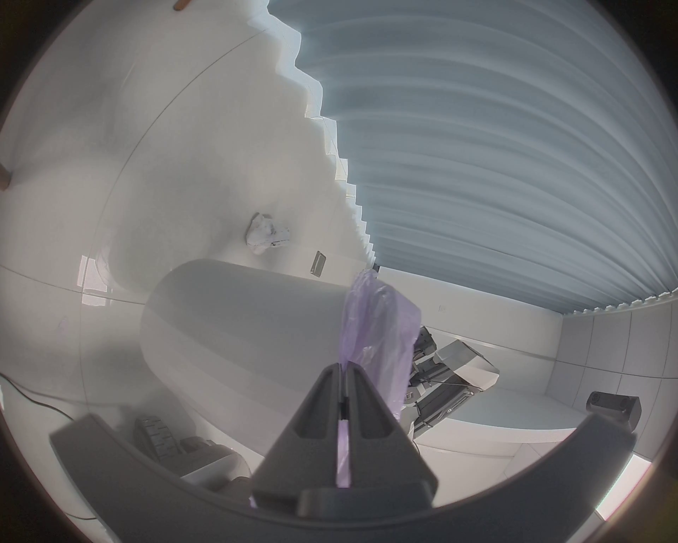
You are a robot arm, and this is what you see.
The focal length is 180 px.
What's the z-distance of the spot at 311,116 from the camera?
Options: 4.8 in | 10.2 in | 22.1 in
22.1 in
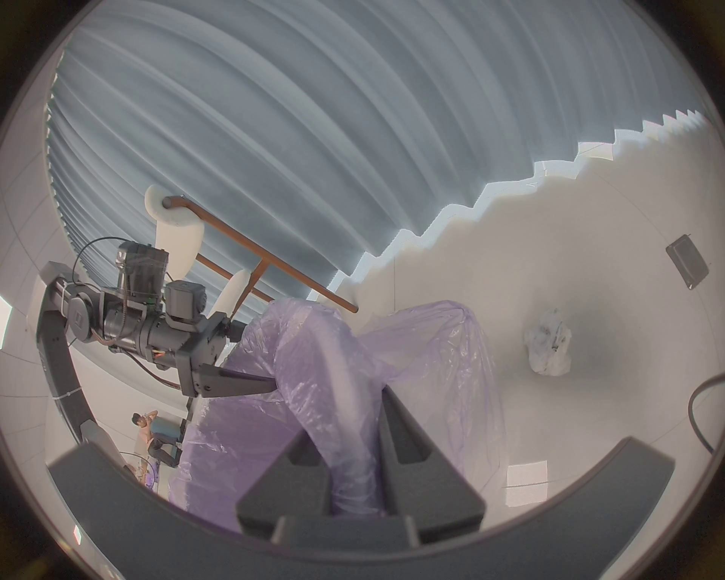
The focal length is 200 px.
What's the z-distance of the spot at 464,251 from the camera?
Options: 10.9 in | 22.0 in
22.0 in
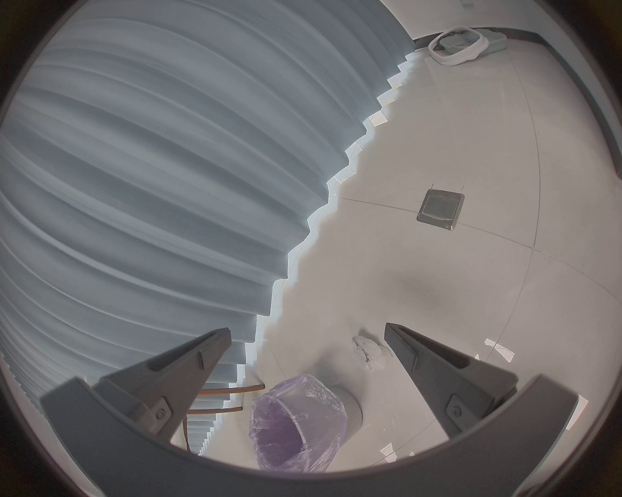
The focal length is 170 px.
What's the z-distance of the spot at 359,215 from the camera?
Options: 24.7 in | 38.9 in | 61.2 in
24.7 in
